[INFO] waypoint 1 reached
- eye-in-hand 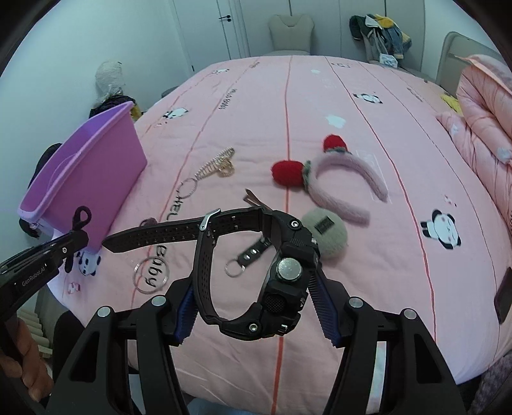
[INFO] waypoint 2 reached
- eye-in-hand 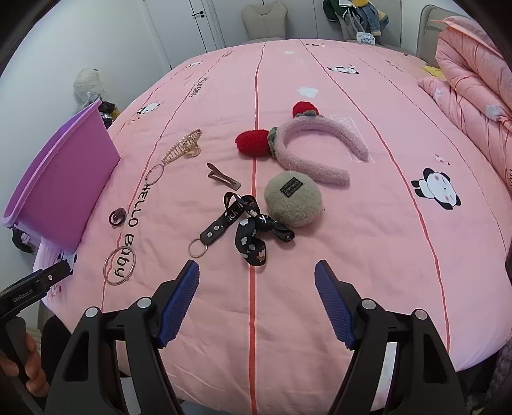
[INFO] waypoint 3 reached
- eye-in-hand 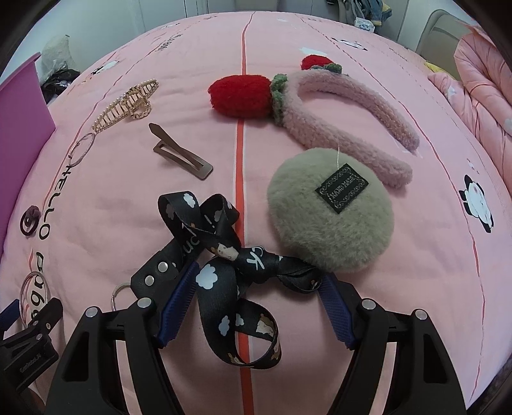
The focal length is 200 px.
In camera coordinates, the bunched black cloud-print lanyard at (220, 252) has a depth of 3.6 in.
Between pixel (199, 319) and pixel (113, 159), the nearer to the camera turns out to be pixel (199, 319).
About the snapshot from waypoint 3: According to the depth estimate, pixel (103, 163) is 5.9 in from the camera.
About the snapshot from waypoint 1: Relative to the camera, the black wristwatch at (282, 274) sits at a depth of 2.9 in.
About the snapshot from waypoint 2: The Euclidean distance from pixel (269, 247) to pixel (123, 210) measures 11.3 in.
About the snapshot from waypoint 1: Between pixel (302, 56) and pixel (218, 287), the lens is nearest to pixel (218, 287).
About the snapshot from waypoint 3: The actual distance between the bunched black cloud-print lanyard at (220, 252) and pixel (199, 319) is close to 1.7 in.
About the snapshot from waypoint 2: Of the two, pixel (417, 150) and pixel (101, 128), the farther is pixel (101, 128).
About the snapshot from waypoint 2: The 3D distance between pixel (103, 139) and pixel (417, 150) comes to 28.1 in.
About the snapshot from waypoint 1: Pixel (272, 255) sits 11.5 in from the camera.
